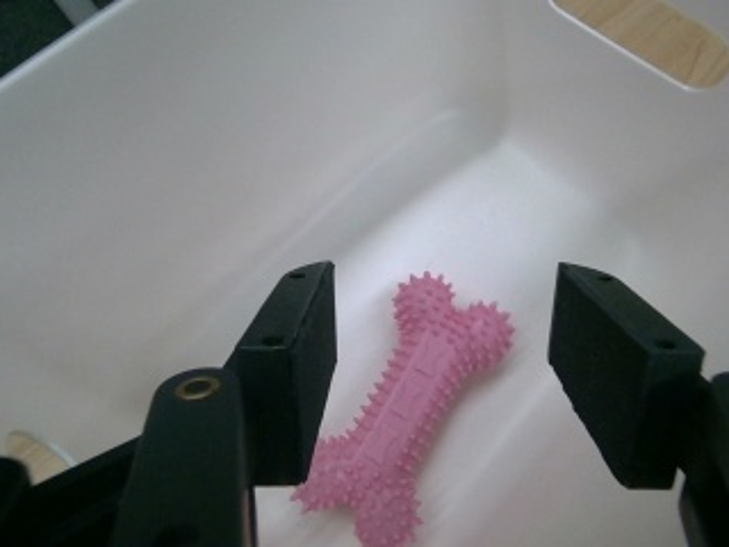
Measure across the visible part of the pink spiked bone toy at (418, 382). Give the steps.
Physical span: about 9.4 cm
Edge pixels: (355, 510), (456, 308)
Span in pixels = sqrt((456 - 355)^2 + (510 - 308)^2) = 226 px
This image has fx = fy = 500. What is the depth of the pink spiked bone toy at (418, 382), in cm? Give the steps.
Depth = focal length * physical span / span in pixels = 500 * 9.4 / 226 = 20.8 cm
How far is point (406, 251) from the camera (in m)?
0.264
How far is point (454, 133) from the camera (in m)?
0.286
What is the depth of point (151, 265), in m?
0.203
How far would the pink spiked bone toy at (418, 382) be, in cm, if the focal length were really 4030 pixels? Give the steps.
Depth = focal length * physical span / span in pixels = 4030 * 9.4 / 226 = 167.6 cm
